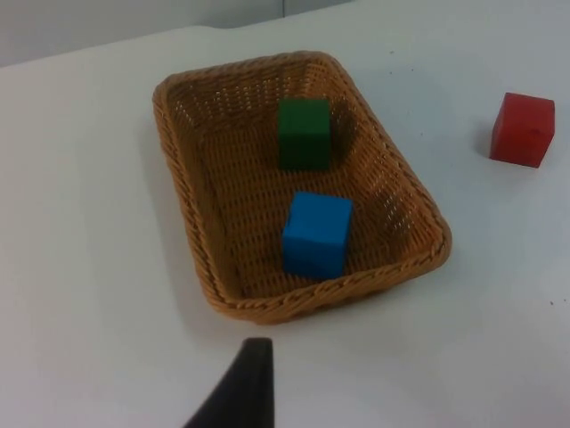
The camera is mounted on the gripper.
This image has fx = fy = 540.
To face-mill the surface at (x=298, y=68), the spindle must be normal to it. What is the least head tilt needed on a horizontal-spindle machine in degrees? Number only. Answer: 14
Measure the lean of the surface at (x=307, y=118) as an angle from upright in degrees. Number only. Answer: 90
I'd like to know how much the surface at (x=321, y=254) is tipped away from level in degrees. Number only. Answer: 89
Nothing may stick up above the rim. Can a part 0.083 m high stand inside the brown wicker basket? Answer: No
